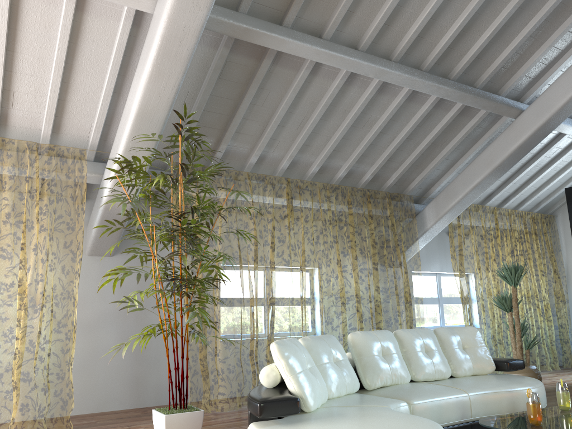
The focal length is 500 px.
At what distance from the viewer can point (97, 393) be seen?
5.23 meters

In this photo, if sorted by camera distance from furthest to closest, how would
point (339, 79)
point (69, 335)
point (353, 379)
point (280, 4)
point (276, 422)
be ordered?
1. point (69, 335)
2. point (339, 79)
3. point (280, 4)
4. point (353, 379)
5. point (276, 422)

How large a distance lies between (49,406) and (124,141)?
7.46m

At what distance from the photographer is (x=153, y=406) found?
550cm

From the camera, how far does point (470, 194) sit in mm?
6507

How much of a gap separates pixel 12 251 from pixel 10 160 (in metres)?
1.97

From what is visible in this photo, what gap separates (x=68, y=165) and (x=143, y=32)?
25.3ft

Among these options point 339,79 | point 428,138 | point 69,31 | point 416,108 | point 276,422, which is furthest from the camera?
point 428,138

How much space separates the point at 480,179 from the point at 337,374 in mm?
3939

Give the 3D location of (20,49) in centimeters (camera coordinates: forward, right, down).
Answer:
(398, -213, -133)

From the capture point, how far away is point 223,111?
504 centimetres

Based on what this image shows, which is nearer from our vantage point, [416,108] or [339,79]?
[339,79]

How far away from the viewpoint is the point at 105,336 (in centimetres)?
538

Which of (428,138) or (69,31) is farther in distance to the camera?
(428,138)

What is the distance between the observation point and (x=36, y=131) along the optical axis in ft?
15.3

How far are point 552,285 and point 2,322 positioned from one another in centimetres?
1438

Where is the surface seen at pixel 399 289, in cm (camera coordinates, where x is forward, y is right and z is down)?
(1141, 262, 173)

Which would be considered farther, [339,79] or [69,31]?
[339,79]

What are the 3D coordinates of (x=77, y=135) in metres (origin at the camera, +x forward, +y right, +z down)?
(4.82, -2.03, -0.77)

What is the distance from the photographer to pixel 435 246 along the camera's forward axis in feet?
27.3

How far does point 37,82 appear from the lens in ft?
13.9

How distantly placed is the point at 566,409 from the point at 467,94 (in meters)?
3.45

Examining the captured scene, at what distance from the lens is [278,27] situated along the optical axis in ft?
14.0
